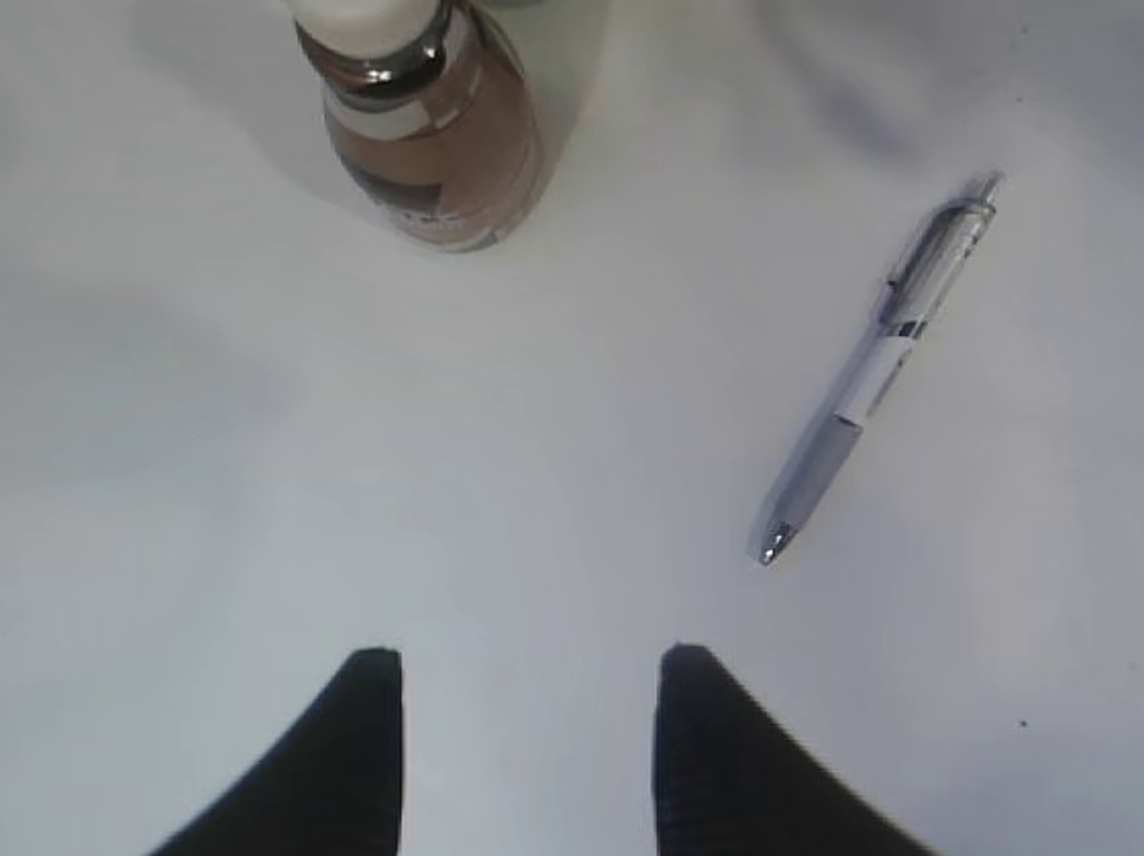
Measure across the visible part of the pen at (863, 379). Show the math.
Physical span ≈ 14.4 cm
Endpoints: (761, 550), (985, 180)
Apparent span = √((985 - 761)² + (550 - 180)²) = 433 px
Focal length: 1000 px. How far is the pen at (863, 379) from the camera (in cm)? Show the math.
Distance = focal length · physical span / apparent span = 1000 · 14.4 / 433 = 33.3 cm
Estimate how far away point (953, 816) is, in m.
0.34
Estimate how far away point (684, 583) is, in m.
0.35
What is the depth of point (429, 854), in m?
0.36
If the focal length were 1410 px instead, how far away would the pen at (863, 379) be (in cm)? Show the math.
Distance = focal length · physical span / apparent span = 1410 · 14.4 / 433 = 46.9 cm
